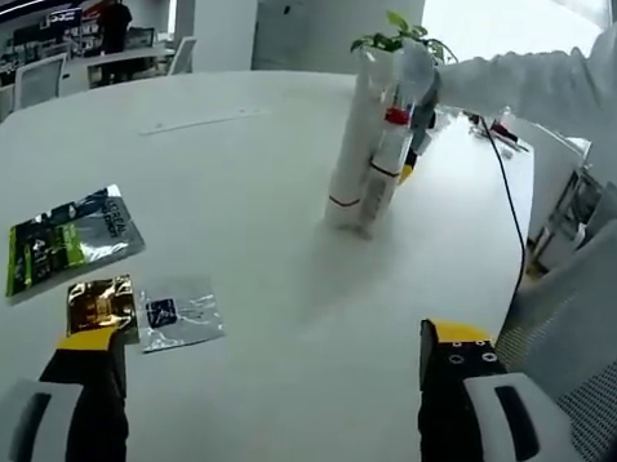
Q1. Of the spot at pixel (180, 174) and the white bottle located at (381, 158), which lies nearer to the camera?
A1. the white bottle located at (381, 158)

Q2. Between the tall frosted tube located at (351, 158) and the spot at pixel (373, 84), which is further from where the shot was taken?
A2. the tall frosted tube located at (351, 158)

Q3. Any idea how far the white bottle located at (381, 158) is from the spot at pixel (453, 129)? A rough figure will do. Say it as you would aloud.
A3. eight hundred twenty-seven millimetres

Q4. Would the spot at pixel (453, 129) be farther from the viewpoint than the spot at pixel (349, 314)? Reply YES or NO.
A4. YES

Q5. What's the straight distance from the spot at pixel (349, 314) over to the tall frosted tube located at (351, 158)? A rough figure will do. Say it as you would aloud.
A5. one hundred forty millimetres

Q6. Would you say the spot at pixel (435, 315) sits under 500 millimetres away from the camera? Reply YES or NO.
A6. YES

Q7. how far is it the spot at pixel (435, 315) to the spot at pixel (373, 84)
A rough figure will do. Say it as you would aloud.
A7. two hundred fifteen millimetres

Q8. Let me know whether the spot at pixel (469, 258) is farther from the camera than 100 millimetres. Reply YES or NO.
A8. YES

